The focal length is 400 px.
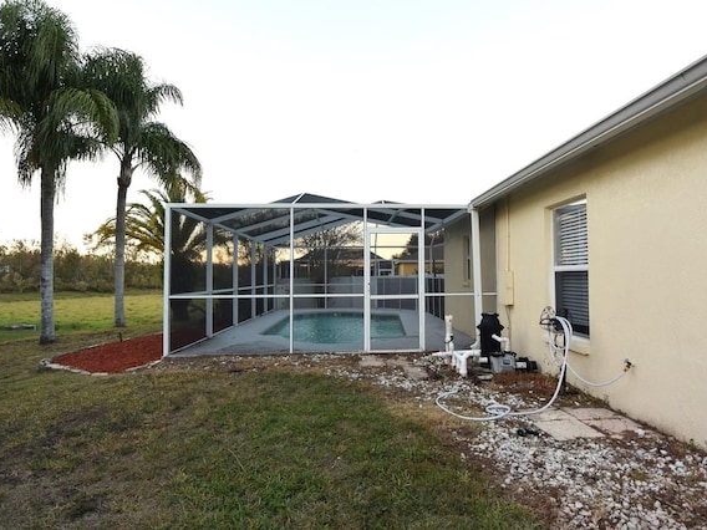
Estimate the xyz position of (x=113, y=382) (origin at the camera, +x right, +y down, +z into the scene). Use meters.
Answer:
(-3.08, 1.52, 5.35)

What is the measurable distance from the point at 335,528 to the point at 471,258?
6.61 meters

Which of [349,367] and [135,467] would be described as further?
[349,367]

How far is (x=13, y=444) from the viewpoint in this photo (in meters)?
3.42

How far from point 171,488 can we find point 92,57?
9.56 m

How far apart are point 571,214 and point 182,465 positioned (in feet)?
15.5

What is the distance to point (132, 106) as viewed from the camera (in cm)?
941

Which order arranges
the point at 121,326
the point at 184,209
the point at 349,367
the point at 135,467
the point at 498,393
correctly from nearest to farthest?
1. the point at 135,467
2. the point at 498,393
3. the point at 349,367
4. the point at 184,209
5. the point at 121,326

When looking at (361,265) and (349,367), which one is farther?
(361,265)

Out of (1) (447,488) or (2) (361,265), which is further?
(2) (361,265)

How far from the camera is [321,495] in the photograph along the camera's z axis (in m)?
2.41

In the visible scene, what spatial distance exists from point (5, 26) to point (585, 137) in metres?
9.84

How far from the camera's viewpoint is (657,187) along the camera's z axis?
126 inches

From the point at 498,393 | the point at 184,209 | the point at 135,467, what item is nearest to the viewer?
the point at 135,467

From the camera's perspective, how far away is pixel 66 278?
81.1 ft

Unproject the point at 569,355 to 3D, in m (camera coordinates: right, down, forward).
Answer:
(2.49, 1.04, 4.55)

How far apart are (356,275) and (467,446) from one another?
9546 millimetres

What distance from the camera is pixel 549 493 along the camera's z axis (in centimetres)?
233

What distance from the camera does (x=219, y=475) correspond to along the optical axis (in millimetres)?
2696

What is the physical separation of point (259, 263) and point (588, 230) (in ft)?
30.0

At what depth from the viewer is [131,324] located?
13.1 metres

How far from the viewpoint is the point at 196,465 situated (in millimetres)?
2874

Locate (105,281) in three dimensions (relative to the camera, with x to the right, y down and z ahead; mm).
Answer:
(-15171, 1035, 25501)
